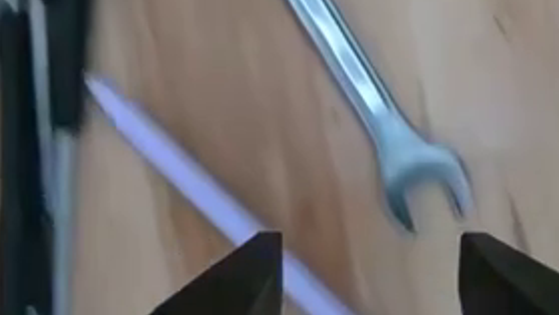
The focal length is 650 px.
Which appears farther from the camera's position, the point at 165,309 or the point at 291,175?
the point at 291,175

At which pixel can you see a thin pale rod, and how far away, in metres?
[209, 211], 0.181 metres

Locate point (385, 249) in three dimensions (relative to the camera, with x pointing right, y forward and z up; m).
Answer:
(0.031, 0.188, -0.027)

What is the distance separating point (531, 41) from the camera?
0.614ft

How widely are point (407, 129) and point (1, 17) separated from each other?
116 millimetres

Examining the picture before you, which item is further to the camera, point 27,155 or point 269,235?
point 27,155

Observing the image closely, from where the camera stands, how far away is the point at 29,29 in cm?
17.9

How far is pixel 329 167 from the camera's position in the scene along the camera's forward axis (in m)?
0.187

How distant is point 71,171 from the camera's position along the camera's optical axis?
0.184 metres

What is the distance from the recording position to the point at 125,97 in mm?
183

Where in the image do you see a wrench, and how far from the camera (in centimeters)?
[329,17], 18.1 centimeters

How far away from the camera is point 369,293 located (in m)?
0.188

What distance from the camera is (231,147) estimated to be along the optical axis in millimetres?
187

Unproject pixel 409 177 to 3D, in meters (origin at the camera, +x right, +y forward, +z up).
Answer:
(0.037, 0.183, -0.006)

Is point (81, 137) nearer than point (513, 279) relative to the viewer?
No

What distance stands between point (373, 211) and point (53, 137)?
3.62 inches

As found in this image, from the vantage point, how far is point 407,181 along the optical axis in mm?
184

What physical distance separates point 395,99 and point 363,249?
0.045m
